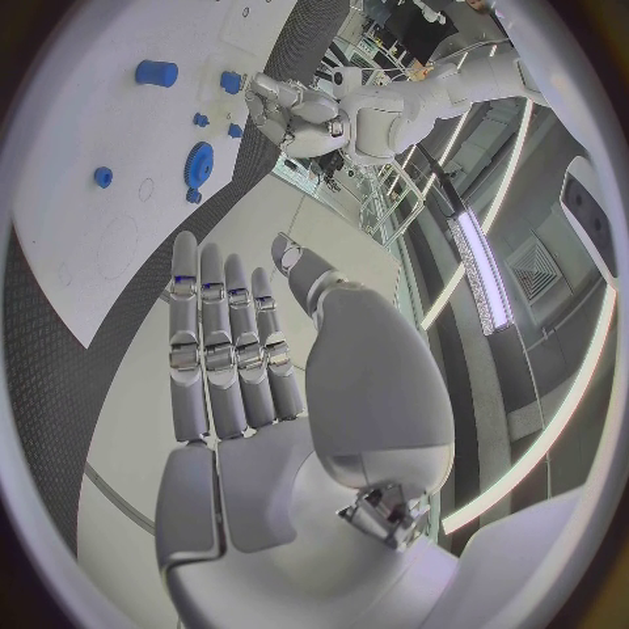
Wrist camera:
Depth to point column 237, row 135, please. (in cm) 25.2
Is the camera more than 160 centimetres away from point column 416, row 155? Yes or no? yes
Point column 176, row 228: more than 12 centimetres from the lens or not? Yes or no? yes
